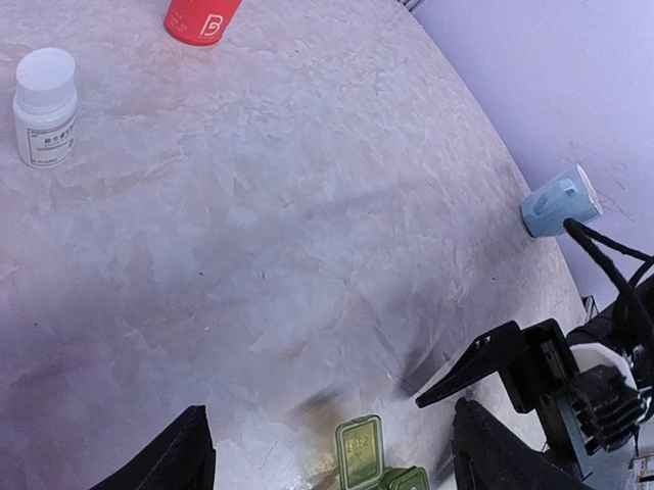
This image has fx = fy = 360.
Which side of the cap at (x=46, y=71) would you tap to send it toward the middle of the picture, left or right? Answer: left
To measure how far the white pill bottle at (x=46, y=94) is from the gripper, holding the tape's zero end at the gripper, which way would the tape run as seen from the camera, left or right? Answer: left
